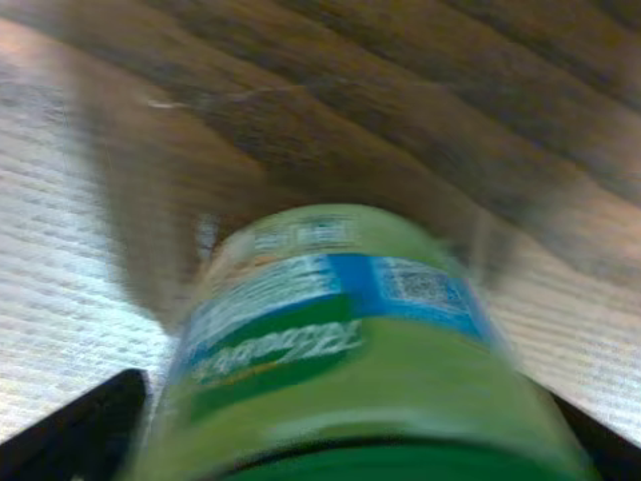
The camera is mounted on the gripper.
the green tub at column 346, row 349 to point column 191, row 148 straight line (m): 0.056
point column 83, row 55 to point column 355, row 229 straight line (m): 0.062
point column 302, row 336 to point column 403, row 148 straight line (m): 0.051
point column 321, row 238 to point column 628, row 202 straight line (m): 0.079
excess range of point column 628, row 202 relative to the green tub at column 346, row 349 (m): 0.045
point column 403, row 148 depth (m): 0.094
